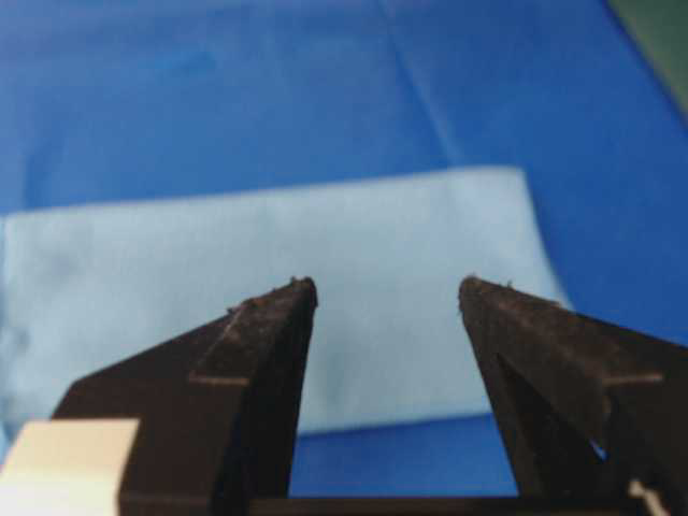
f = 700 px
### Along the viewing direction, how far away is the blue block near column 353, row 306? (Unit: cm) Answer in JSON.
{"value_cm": null}

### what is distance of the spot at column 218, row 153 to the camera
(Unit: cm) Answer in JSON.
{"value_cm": 44.6}

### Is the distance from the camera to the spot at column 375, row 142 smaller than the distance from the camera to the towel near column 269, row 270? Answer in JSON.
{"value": false}

